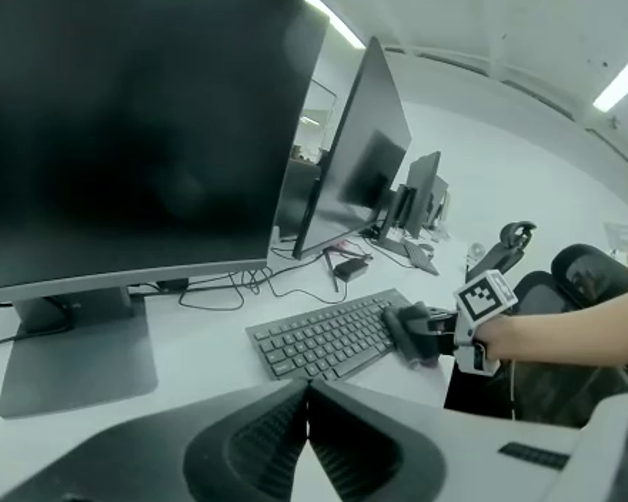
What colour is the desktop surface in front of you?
The desktop surface is white.
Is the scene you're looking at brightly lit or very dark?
Brightly lit
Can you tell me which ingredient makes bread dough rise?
Yeast
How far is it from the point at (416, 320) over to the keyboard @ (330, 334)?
6.8 in.
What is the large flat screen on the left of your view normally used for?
It is a monitor, normally used for displaying what a computer is showing.
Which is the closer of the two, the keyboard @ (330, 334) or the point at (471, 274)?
The keyboard @ (330, 334).
